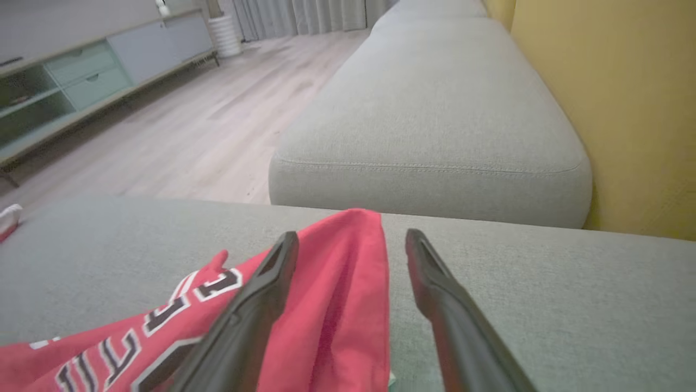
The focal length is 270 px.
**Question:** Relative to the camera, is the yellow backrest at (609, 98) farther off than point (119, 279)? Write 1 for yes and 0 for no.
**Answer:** 1

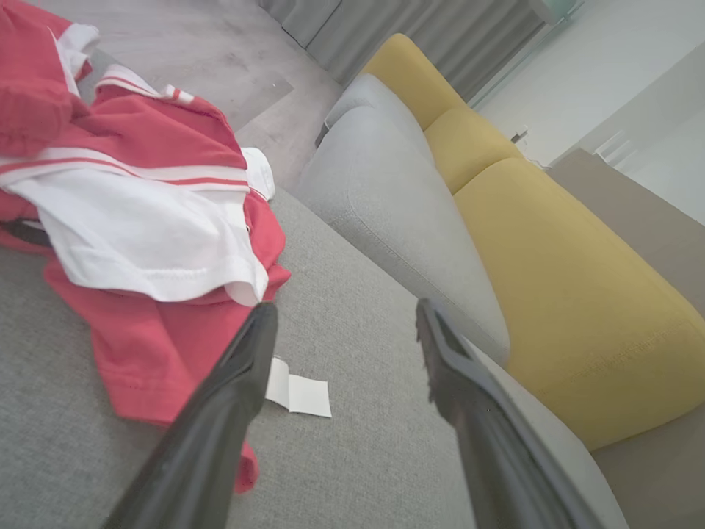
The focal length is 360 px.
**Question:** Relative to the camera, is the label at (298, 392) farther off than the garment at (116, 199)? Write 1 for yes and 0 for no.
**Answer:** 1

